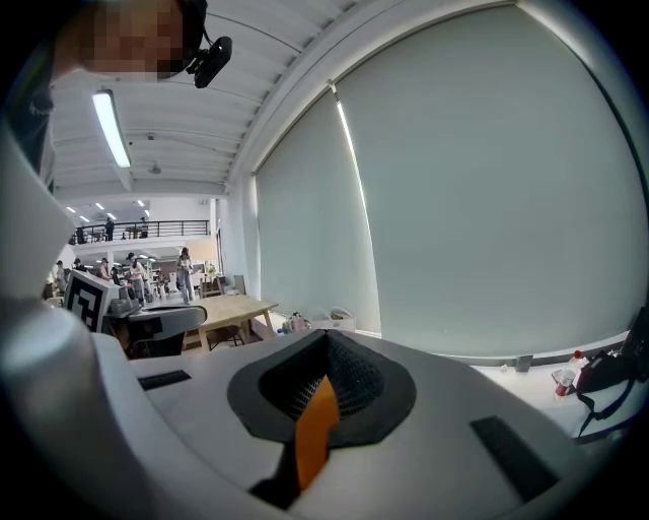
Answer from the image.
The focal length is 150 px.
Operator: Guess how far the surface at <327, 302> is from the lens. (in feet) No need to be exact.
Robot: 4 feet
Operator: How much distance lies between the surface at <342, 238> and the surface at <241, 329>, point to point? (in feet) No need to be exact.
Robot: 7 feet
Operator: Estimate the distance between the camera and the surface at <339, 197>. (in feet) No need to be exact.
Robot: 3 feet
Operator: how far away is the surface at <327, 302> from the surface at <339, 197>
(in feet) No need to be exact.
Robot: 3 feet
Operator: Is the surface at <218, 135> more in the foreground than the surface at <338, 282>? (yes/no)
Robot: no
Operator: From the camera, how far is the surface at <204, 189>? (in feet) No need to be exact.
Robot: 8 feet
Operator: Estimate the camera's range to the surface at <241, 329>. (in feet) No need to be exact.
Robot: 7 feet
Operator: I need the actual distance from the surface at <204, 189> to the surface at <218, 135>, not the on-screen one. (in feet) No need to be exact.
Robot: 5 feet
